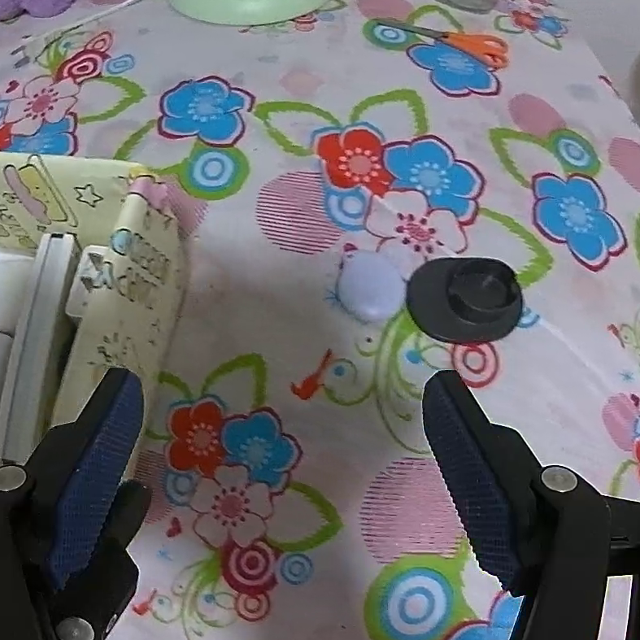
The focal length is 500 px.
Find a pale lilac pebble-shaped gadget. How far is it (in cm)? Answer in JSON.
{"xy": [372, 287], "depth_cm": 27.6}
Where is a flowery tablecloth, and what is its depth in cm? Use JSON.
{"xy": [286, 84], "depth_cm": 38.1}
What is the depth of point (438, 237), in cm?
30.3
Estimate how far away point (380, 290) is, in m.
0.28
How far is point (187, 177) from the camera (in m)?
0.33
